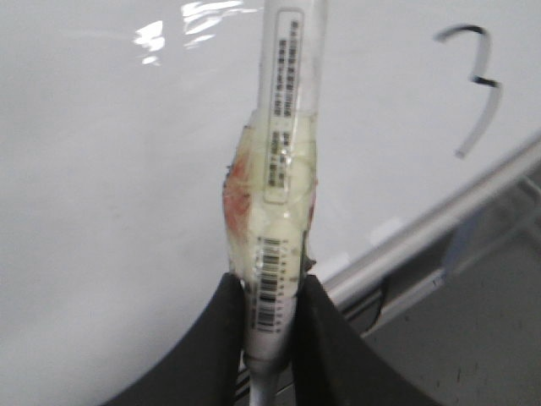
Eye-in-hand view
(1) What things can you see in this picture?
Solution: White marker-like object, dark gripper fingers, white board-like surface, dark squiggle
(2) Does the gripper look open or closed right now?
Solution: It looks closed around the object it is holding.
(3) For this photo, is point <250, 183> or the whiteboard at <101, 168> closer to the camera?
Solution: Point <250, 183>
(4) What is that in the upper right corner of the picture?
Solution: It is a dark, curvy squiggle on the white surface.
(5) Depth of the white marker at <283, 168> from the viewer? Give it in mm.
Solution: About 97 mm
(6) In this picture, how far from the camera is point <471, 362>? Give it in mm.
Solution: About 961 mm
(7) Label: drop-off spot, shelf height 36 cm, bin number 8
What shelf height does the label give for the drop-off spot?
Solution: The label gives a shelf height of 36 cm.
